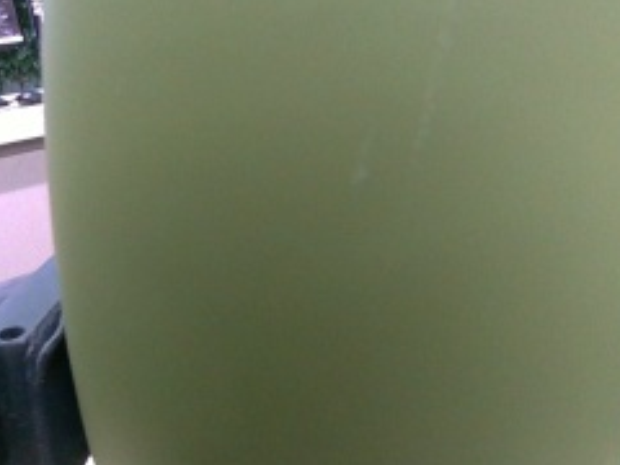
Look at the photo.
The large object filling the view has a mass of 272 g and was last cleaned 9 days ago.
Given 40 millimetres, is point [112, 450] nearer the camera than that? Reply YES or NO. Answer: NO
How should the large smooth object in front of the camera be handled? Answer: Back the camera away to see its whole shape first, then grip it gently so its smooth surface doesn't slip or get scratched.
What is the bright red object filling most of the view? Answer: It's green, not red; unclear what it is.
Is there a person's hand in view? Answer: No, no hand is visible.
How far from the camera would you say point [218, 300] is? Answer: approximately 52 millimetres
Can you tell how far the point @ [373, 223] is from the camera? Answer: approximately 48 millimetres
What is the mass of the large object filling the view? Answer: The large object has a mass of 272 g.
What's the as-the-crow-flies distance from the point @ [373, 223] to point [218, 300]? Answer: approximately 16 millimetres
